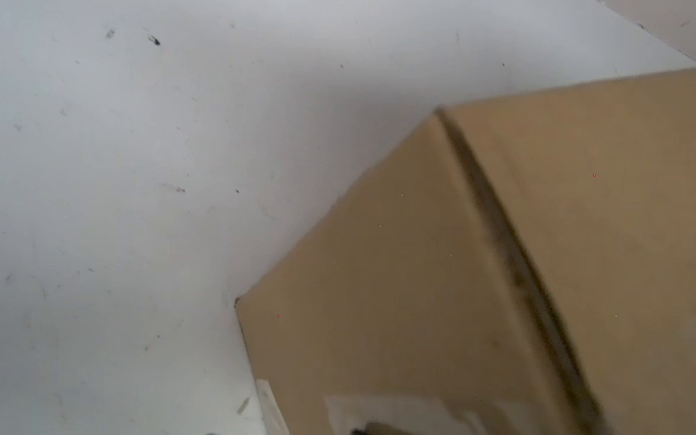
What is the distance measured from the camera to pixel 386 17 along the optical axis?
0.30 metres

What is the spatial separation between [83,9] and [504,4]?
33.2 cm

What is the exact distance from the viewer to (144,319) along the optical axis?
172 mm

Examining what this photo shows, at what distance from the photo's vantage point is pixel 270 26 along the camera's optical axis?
25.6 cm

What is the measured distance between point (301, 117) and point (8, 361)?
0.19 m

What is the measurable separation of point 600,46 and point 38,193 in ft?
1.54

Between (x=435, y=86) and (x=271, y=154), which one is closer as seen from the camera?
(x=271, y=154)

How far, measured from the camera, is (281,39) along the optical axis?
0.26m

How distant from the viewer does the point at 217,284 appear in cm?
19.2

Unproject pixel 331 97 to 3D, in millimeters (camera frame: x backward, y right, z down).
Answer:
(-260, -13, -72)

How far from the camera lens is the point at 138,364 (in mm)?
166

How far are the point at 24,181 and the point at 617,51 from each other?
0.49m

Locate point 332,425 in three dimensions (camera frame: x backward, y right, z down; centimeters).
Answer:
(-11.6, -0.5, 5.7)

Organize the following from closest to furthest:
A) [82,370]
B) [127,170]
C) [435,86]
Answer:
[82,370] < [127,170] < [435,86]

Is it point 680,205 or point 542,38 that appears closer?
point 680,205

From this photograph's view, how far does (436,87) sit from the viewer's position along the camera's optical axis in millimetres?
304

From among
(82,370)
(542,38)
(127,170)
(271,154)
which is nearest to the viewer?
(82,370)

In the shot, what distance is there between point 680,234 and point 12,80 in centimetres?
25.4

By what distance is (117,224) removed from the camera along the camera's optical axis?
0.586ft

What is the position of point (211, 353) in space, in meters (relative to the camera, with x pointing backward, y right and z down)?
(-0.181, -0.066, 0.061)

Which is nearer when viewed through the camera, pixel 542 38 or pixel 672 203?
pixel 672 203

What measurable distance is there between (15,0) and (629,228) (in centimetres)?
27.4

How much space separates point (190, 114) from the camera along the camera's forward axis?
213 mm
